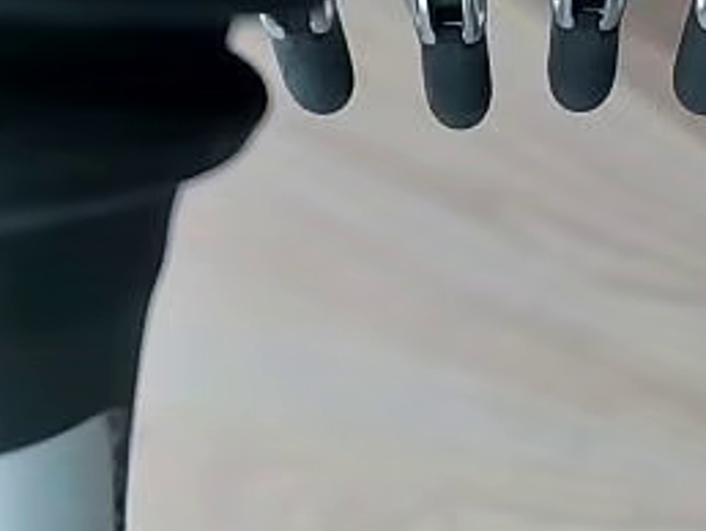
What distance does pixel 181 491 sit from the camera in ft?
1.064

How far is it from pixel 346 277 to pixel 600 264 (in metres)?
0.160

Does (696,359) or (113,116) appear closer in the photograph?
(113,116)

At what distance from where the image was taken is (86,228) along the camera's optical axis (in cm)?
6.6

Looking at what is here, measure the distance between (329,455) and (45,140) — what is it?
31.5 centimetres

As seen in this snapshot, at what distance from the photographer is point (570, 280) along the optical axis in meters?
0.438

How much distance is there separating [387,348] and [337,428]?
0.040 metres

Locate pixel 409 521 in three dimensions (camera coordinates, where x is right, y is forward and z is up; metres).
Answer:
(0.025, 0.385, -0.115)

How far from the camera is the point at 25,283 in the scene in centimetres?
6.4

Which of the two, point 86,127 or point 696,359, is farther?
point 696,359

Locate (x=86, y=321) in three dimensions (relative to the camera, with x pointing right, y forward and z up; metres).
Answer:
(-0.021, 0.070, -0.004)

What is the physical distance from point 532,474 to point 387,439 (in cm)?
9.6

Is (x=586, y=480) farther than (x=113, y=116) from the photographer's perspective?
Yes

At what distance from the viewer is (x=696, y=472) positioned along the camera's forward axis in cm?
50.9

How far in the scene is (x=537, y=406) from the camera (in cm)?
43.0

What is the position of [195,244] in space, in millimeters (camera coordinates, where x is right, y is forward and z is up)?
(-58, 325, 7)

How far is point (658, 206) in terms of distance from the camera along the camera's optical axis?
47.9 cm

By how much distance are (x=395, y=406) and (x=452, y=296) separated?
0.187ft

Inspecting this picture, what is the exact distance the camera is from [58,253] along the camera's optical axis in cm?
6.5

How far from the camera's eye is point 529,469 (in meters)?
0.427

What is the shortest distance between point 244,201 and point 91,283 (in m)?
0.269
